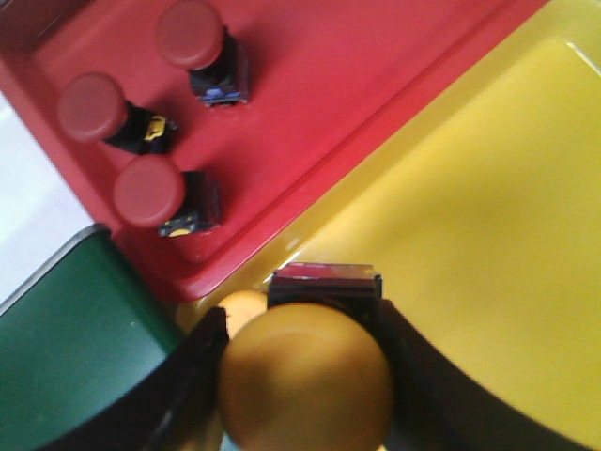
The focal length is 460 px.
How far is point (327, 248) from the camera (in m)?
0.303
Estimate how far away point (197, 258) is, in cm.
31.1
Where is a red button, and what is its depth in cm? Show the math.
Pixel: (148, 192)
Edge pixels: (123, 217), (175, 165)
Span in pixels = √((175 − 123)² + (217 − 165)²) = 74 px
Real span ≈ 3.9 cm
Distance = focal length × real span ÷ span in pixels = 460 × 3.9 ÷ 74 = 24.2 cm
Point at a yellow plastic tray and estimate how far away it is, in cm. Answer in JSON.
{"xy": [472, 210], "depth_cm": 29.3}
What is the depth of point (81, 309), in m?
0.251
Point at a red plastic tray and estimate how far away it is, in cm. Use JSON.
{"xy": [343, 70], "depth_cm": 31.5}
